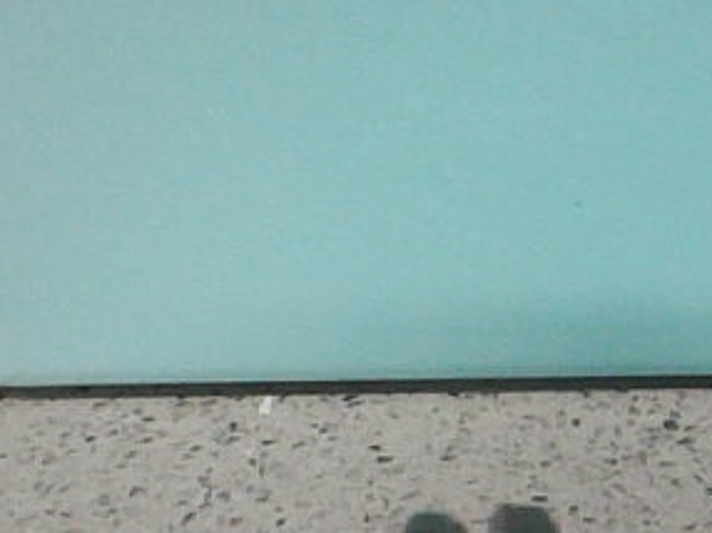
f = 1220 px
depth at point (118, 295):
20.7 cm
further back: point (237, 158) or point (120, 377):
point (120, 377)
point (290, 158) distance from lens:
18.8 cm
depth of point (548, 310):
20.1 cm
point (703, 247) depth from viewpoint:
19.0 cm
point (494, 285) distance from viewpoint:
19.9 cm
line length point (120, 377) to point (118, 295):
1.9 cm
